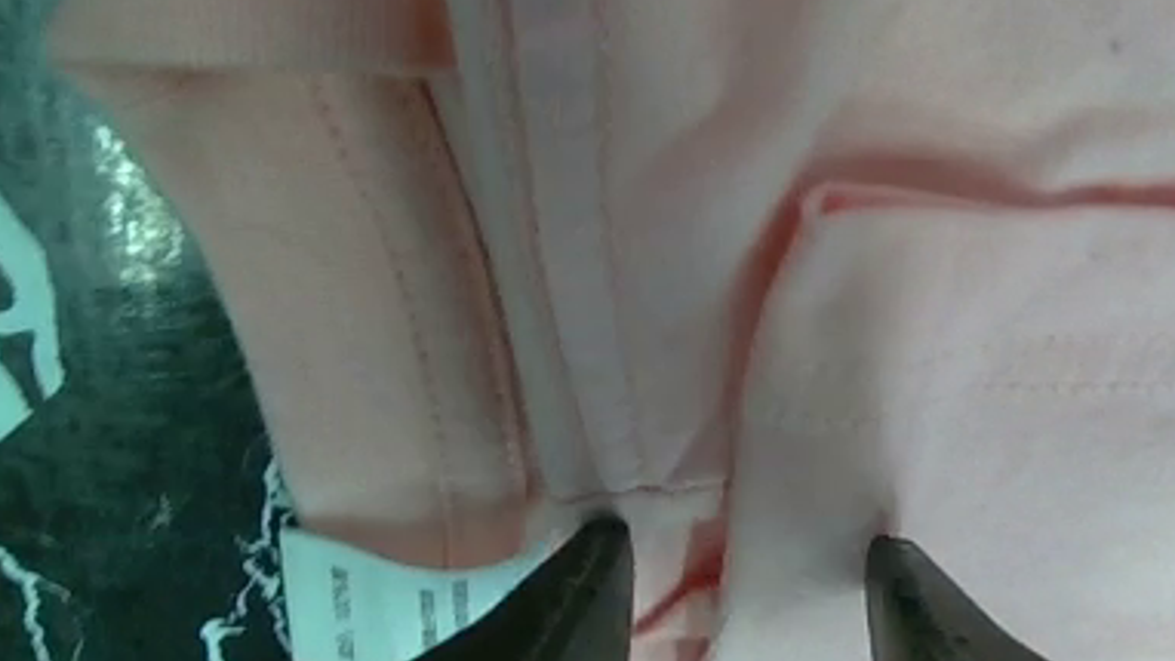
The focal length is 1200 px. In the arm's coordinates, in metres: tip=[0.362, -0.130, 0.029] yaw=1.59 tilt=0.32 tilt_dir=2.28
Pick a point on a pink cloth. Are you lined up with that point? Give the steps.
Pink cloth: pixel (782, 109)
Where the gripper would land: (746, 552)
Offset right in the image ≈ 0.004 m
Offset up in the image ≈ 0.057 m
Image right, in the arm's axes = (cos(yaw), sin(yaw)) = (cos(1.59), sin(1.59)) = (-0.019, 1.000)
Image up, in the arm's axes = (-sin(yaw), cos(yaw)) = (-1.000, -0.019)
Move = offset right × image right + offset up × image up = 0.004 × (-0.019, 1.000) + 0.057 × (-1.000, -0.019) = (-0.057, 0.003) m
Target = tip + move = (0.362, -0.130) + (-0.057, 0.003) = (0.305, -0.127) m
Distance to move = √((-0.057)² + 0.003²) = 0.057 m
Lined up (within 0.02 m)? 0.057 ≥ 0.02, so no
